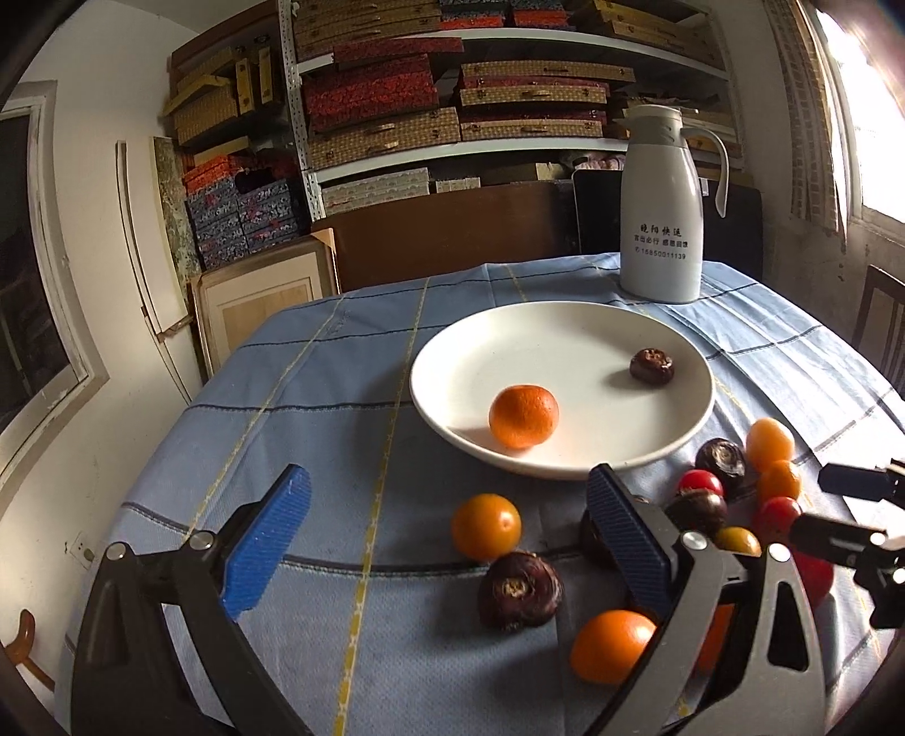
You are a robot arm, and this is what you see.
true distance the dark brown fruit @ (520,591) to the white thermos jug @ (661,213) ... 0.479 meters
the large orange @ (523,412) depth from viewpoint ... 0.210 meters
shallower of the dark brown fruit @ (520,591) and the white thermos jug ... the dark brown fruit
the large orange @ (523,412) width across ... 0.045 meters
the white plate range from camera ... 0.342 meters
